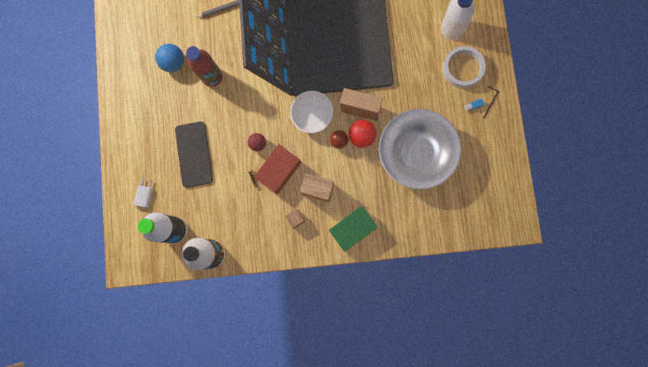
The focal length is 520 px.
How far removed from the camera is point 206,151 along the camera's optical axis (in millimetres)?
1218

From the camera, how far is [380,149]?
115.7 centimetres

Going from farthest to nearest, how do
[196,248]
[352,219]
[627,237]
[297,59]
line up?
[627,237] → [297,59] → [352,219] → [196,248]

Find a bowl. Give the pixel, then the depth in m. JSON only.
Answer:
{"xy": [419, 148], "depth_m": 1.191}

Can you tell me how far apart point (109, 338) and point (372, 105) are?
4.451 feet

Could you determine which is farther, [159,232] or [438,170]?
[438,170]

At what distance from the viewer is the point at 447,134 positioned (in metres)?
1.170

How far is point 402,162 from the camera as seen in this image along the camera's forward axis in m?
1.189

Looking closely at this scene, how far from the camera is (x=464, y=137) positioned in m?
1.192

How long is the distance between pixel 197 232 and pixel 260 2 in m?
0.531

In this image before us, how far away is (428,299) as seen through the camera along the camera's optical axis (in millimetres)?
1824

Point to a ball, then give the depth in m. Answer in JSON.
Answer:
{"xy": [338, 139], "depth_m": 1.167}

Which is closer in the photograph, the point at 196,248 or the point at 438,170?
the point at 196,248

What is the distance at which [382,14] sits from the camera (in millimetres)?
1233

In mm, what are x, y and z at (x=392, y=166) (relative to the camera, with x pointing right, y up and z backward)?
(154, 39, -1176)

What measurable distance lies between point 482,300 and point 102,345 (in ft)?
4.462

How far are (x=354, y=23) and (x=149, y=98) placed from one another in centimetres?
52.2

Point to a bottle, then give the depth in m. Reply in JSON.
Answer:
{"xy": [203, 254], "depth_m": 1.067}

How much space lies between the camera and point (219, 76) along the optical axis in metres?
1.226

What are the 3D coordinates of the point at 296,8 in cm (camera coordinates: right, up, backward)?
(-6.7, 41.9, -124.8)
